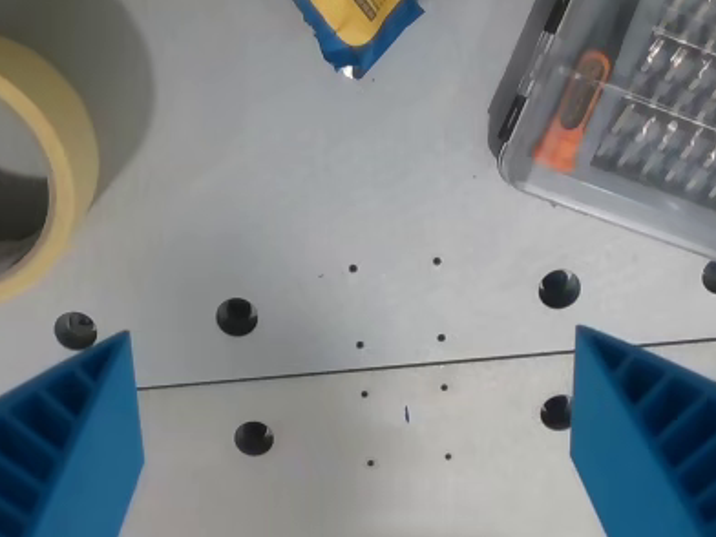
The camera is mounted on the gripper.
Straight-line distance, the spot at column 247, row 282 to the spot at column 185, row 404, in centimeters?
Just about 7 centimeters.

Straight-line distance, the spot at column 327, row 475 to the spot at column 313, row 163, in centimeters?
Just about 15 centimeters.

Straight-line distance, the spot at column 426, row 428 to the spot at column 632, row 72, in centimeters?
Just about 18 centimeters.

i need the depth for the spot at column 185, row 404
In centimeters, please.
About 50 centimeters.

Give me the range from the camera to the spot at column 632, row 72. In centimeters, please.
Estimated at 43 centimeters.

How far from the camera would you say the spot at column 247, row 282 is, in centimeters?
It's about 48 centimeters away.

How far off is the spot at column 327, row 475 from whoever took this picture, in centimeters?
It's roughly 51 centimeters from the lens.

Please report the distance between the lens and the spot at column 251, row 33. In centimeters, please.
44 centimeters, roughly.

